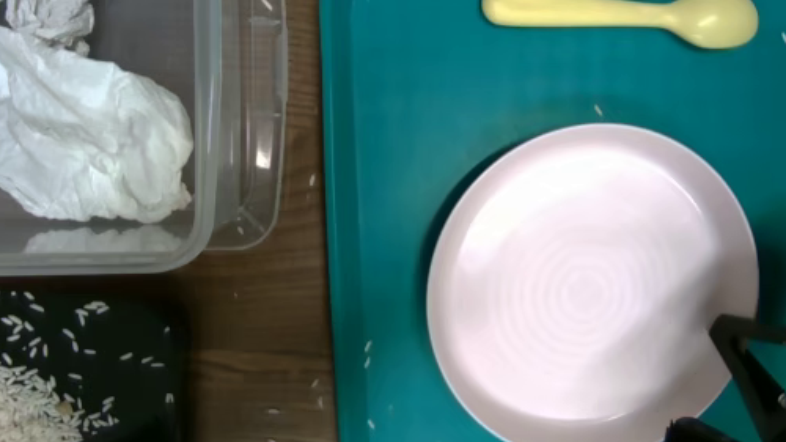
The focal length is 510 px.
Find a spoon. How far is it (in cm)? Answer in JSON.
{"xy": [711, 18], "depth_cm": 27.7}
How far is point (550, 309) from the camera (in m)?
0.296
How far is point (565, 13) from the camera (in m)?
0.273
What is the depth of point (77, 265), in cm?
18.8
